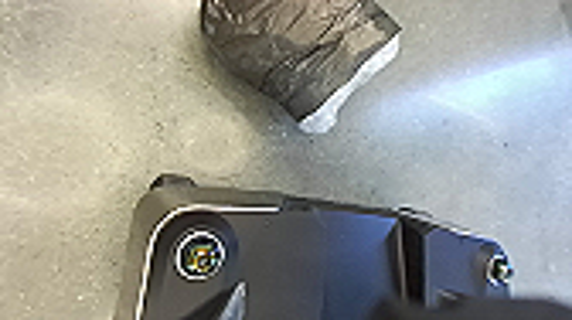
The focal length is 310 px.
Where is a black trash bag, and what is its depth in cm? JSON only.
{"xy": [308, 49], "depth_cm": 49.1}
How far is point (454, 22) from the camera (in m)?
1.004
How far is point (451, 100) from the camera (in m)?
0.997
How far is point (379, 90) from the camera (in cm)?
87.0
